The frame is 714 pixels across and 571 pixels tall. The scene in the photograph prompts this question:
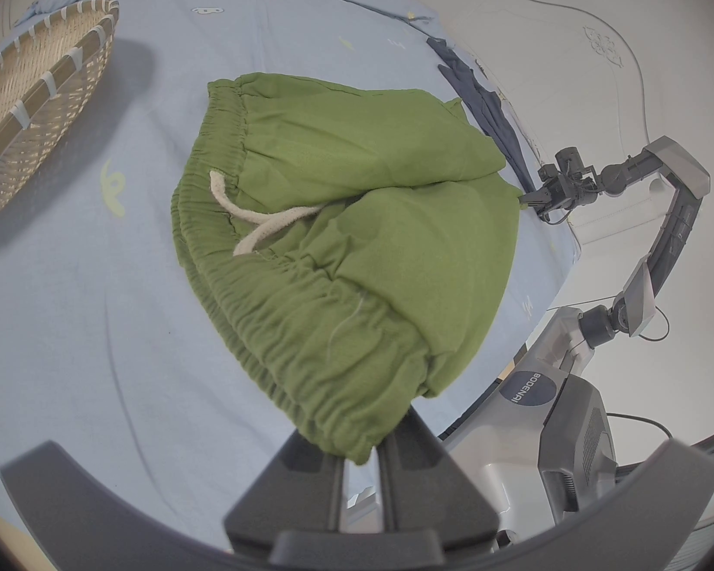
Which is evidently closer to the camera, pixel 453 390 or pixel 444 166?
pixel 444 166

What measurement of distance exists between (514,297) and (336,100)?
13.74 inches

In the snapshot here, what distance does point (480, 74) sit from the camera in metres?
0.654

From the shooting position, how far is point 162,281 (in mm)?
114

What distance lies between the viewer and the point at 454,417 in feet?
0.651

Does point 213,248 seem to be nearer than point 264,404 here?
Yes

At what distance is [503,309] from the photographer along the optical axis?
27.7cm

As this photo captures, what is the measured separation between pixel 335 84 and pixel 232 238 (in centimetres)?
21.6

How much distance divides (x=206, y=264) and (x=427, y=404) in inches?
7.97

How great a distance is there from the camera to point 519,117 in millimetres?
678

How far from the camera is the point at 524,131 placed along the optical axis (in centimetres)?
67.4

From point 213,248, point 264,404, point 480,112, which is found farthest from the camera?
point 480,112

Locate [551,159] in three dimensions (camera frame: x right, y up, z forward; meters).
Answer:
(0.794, 0.499, 0.642)

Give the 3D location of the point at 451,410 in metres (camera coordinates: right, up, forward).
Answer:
(0.093, -0.126, 0.198)

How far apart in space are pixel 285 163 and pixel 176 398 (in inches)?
6.11

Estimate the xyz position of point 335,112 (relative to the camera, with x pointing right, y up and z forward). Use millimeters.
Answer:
(-18, 136, 147)

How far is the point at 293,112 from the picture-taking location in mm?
133

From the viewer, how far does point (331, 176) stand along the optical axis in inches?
5.02

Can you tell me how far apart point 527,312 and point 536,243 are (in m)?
0.201

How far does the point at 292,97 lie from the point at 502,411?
0.396 m

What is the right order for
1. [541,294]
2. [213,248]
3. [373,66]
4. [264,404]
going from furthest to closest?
[541,294] → [373,66] → [264,404] → [213,248]

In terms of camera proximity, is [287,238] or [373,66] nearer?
[287,238]

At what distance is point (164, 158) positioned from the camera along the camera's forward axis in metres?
0.120
